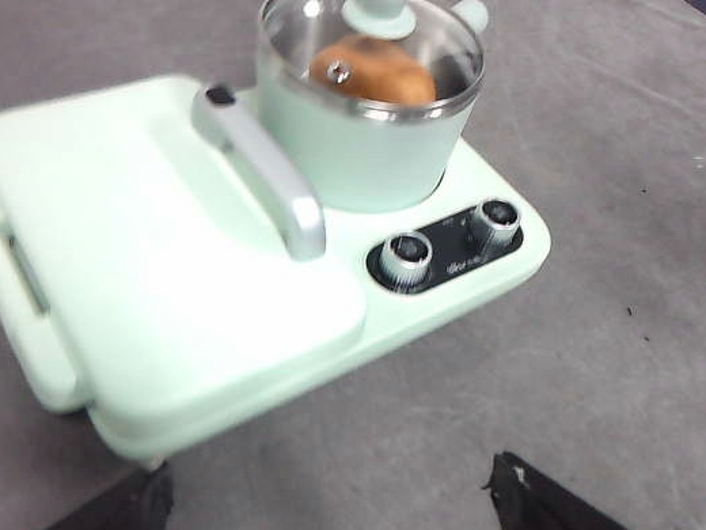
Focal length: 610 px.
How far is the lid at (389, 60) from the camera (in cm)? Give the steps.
True span ~ 15.3 cm
Opposite edges: (265, 60), (482, 60)
Apparent span = 482 - 265 = 217 px
Depth = focal length * true span / apparent span = 610 * 15.3 / 217 = 43.0 cm
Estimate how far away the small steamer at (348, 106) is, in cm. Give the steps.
True span ~ 14.2 cm
Opposite edges: (258, 106), (470, 106)
Apparent span = 470 - 258 = 212 px
Depth = focal length * true span / apparent span = 610 * 14.2 / 212 = 40.9 cm
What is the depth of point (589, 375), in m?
0.470
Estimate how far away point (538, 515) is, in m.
0.098
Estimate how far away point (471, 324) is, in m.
0.480
